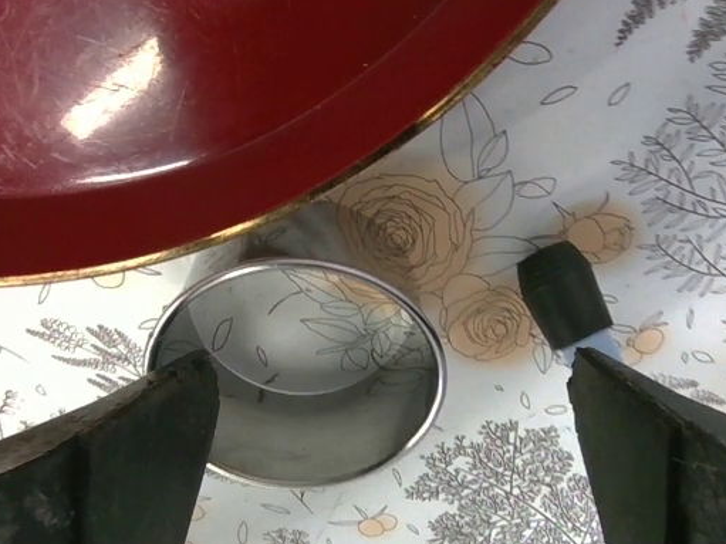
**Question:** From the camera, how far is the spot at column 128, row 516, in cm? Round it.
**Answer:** 10 cm

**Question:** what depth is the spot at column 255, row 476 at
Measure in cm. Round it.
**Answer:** 16 cm

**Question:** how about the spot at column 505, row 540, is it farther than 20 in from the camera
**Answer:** no

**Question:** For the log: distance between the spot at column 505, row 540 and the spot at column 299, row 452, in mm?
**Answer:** 115 mm

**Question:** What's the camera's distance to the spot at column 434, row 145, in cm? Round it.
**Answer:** 15 cm

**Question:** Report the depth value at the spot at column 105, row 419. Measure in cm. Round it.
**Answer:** 10 cm

